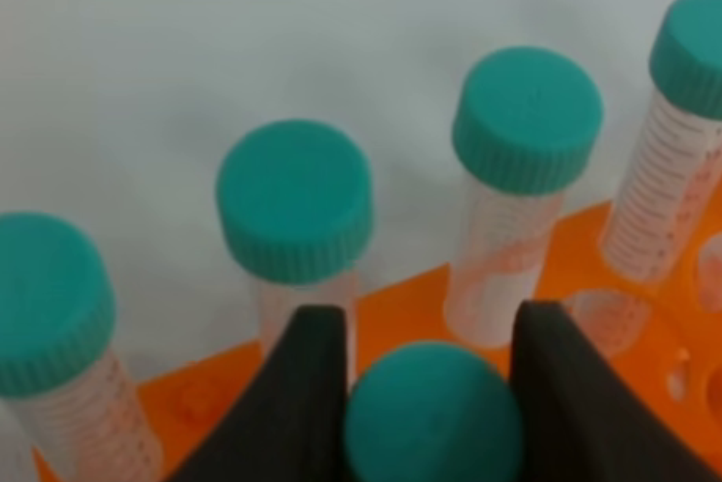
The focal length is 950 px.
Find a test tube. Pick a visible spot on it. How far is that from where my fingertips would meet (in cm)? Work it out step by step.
Where the fingertips would meet: at (431, 375), depth ≈ 12.4 cm
Test tube: at (433, 430), depth ≈ 10.6 cm
Ahead = object depth - fingertip depth = 10.6 - 12.4 = -1.8 cm
Right of the fingertips ≈ 0.0 cm
Down from the fingertips ≈ 0.2 cm
Straight-line distance = √(ahead² + right² + down²) = √((-1.8)² + 0.0² + 0.2²) = 1.8 cm
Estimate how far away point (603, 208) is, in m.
0.205
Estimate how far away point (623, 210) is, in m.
0.184
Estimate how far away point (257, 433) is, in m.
0.089
